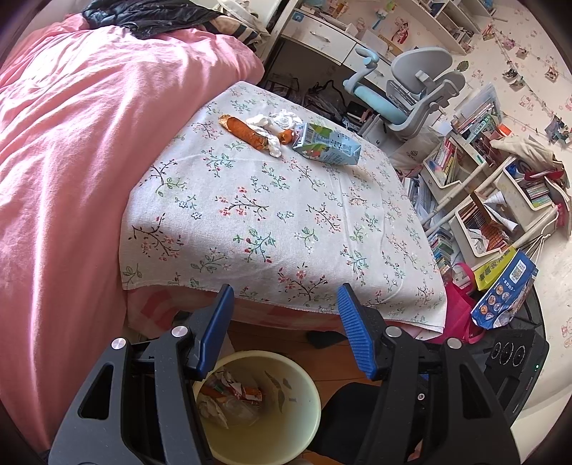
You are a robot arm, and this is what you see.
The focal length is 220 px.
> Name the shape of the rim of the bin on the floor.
Round
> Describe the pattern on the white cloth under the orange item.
Floral sprigs with red berries
> Tell me the distance from the viewpoint to the flowered cloth at pixel (x=271, y=214). In inches, please. Reply in plain English.
The estimated depth of the flowered cloth at pixel (x=271, y=214) from the camera is 9.6 in.
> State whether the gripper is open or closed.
Open
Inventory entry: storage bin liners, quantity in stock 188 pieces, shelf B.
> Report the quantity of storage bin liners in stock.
There are 188 pieces of storage bin liners in stock.
